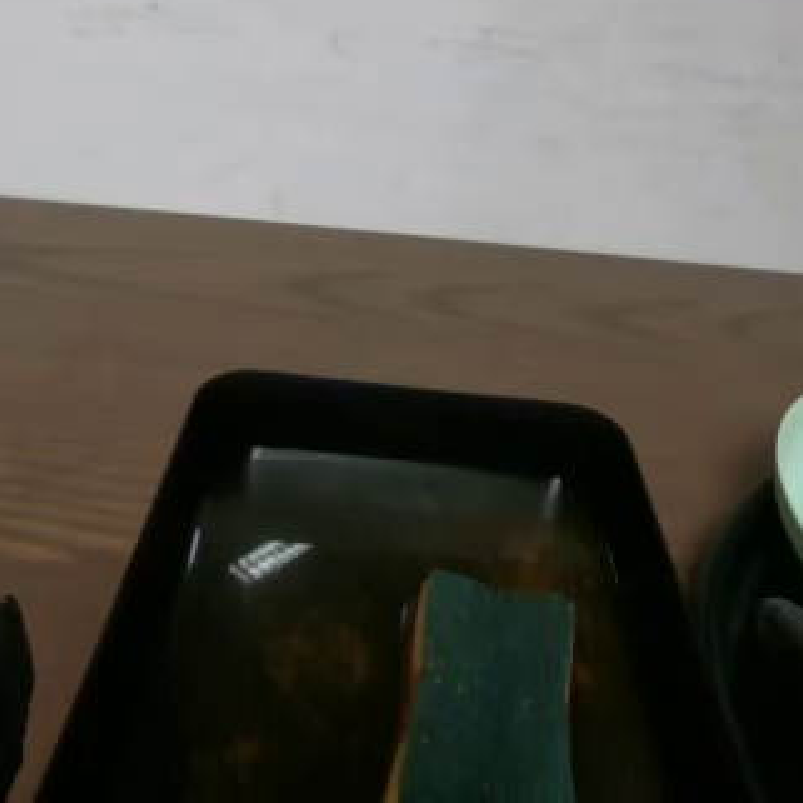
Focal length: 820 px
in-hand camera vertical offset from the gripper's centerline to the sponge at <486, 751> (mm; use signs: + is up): -128
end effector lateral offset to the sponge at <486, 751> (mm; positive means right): +29
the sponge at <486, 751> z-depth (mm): 227
